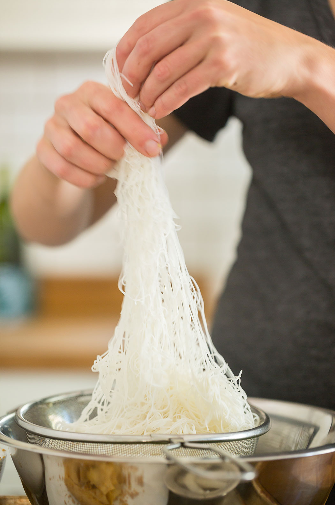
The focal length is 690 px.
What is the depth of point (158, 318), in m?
0.69
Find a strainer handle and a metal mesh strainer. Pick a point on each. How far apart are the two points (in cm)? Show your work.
Strainer handle: at (211, 474), depth ≈ 44.6 cm
Metal mesh strainer: at (126, 445), depth ≈ 53.7 cm
Offset in the image plane ≈ 6.0 cm
Depth offset = 53.7 - 44.6 = 9.1 cm
Straight-line distance = sqrt(offset in the image plane^2 + depth offset^2) = sqrt(6.0^2 + 9.1^2) = 10.9 cm
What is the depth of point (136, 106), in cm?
64.2
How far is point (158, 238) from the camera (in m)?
0.69
